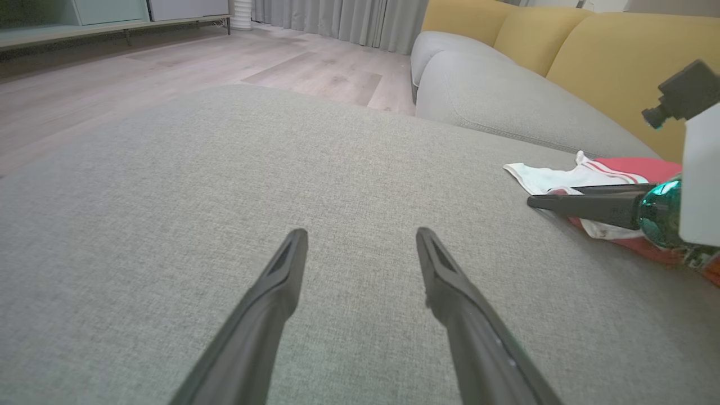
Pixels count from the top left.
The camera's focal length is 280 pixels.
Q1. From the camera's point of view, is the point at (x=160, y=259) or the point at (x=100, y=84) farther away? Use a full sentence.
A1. Between the point at (x=100, y=84) and the point at (x=160, y=259), the one lying at greater depth is the point at (x=100, y=84).

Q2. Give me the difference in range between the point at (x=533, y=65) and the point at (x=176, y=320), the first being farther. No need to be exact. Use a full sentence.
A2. The additional distance from the camera to the point at (x=533, y=65), beyond the point at (x=176, y=320), is 1359 millimetres.

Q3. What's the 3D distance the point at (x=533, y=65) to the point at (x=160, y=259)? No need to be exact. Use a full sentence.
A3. Taking depth into account, the point at (x=533, y=65) and the point at (x=160, y=259) are 1921 millimetres apart.

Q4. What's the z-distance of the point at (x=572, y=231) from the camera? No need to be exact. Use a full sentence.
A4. The range from the camera to the point at (x=572, y=231) is 228 millimetres.

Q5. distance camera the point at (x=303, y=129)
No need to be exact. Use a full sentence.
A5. The z-distance from the camera to the point at (x=303, y=129) is 303 millimetres.

